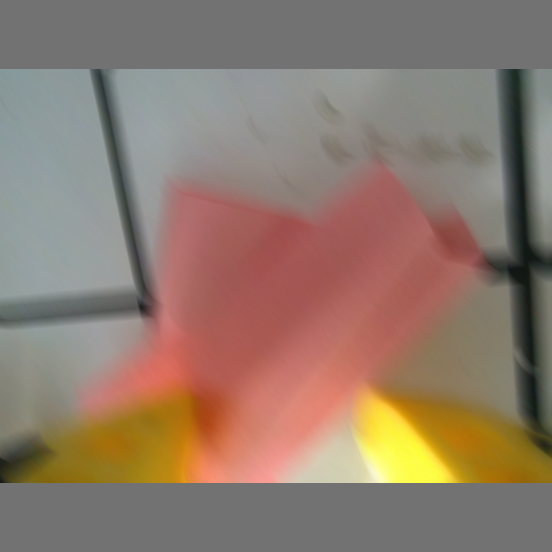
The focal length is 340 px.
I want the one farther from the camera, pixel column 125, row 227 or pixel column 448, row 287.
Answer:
Pixel column 125, row 227.
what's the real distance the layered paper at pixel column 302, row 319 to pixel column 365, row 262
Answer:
1.9 centimeters.
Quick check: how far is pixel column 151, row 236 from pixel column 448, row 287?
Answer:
8.1 centimeters.
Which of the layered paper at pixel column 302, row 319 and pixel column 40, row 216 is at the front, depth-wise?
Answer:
The layered paper at pixel column 302, row 319.
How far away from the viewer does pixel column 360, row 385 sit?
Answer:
8.6 centimeters.
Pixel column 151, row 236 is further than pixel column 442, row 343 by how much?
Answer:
2.0 centimeters.
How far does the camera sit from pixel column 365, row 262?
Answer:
7.3 centimeters.
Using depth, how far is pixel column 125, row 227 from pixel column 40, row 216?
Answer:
3.5 centimeters.
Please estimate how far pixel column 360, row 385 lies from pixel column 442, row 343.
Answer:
2.2 centimeters.
